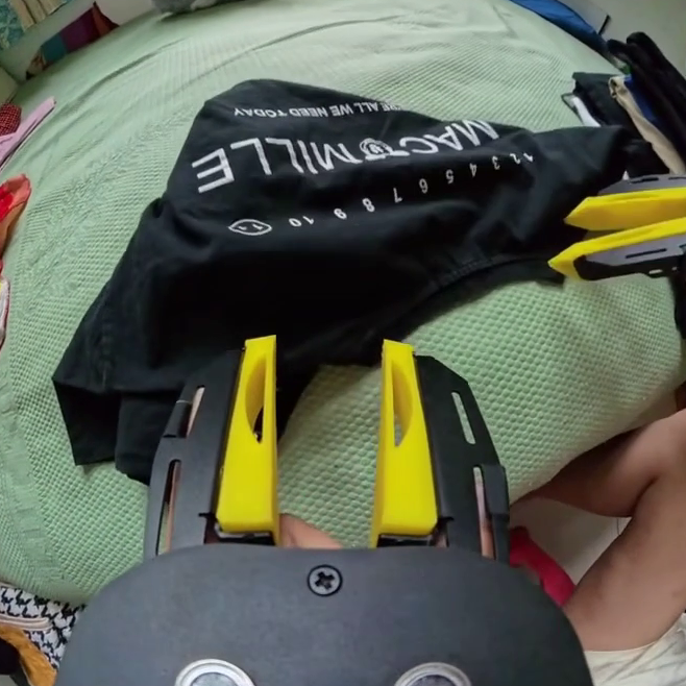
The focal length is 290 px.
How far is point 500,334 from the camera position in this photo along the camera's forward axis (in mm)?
243

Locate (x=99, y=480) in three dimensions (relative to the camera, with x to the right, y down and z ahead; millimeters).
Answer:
(-244, 134, 211)

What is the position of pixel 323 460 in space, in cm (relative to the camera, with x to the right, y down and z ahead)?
(-1.5, 9.3, 22.3)

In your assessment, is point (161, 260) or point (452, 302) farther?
point (452, 302)

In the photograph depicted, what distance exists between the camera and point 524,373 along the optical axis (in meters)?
0.236

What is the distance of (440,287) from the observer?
25.1 cm

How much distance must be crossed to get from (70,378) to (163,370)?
0.124 m

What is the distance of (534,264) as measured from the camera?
0.258 m

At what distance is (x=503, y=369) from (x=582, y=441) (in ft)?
0.433

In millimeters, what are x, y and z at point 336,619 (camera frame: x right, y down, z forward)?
(-1, 50, 39)

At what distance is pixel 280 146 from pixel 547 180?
27.3cm

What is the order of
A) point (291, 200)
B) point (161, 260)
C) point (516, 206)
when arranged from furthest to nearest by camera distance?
point (516, 206)
point (291, 200)
point (161, 260)

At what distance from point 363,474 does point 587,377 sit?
0.240m

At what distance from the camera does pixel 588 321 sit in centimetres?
24.4

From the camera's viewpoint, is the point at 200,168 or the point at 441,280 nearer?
the point at 200,168

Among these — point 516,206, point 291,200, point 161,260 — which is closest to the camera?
point 161,260

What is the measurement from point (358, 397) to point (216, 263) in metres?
0.146

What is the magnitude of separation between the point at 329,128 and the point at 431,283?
0.192 metres

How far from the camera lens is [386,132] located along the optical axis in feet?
0.916

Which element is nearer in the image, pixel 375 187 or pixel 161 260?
pixel 161 260

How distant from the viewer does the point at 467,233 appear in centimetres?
25.7

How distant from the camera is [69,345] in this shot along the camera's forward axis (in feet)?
0.664

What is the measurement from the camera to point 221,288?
0.188m
